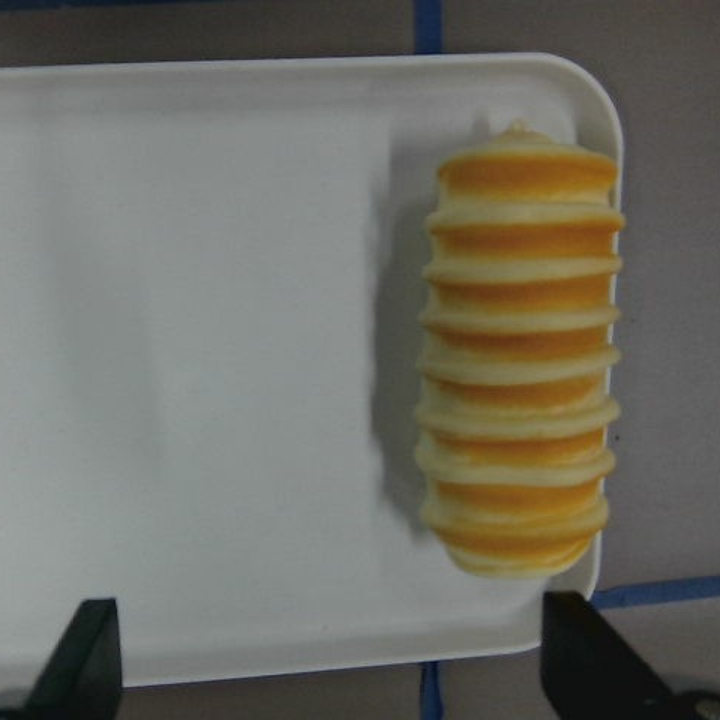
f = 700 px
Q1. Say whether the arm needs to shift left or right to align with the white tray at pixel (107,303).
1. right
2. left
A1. 2

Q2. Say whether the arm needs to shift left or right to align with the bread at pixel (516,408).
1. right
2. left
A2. 1

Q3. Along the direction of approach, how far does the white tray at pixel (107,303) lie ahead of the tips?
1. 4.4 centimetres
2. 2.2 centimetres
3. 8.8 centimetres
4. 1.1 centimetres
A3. 3

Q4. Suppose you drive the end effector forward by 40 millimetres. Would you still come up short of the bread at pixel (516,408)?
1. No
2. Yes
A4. 2

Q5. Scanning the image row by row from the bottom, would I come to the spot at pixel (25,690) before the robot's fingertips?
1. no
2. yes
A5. 2

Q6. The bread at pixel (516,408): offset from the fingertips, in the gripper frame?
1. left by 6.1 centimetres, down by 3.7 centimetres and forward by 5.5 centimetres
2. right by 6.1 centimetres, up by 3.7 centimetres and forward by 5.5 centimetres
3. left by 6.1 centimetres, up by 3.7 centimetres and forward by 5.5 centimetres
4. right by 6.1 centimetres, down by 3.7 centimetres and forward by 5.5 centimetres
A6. 2

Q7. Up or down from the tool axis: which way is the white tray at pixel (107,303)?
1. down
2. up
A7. 2

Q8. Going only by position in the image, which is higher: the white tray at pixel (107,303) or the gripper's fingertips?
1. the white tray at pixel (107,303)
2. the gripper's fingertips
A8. 1

